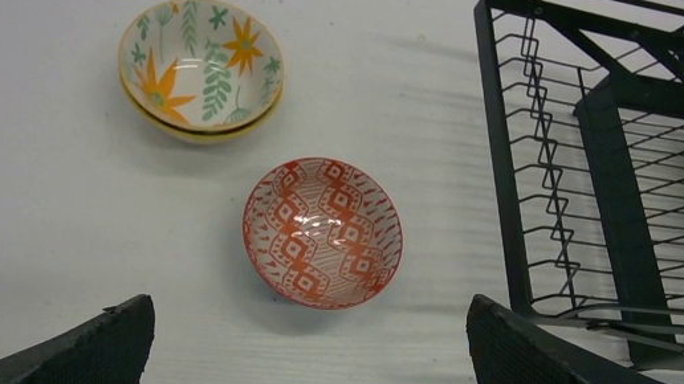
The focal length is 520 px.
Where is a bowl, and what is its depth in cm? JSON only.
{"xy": [199, 61], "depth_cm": 42.7}
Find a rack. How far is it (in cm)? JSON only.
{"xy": [623, 212], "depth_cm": 45.7}
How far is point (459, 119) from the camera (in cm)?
51.0
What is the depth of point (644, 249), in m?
0.43
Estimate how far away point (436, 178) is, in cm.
47.8
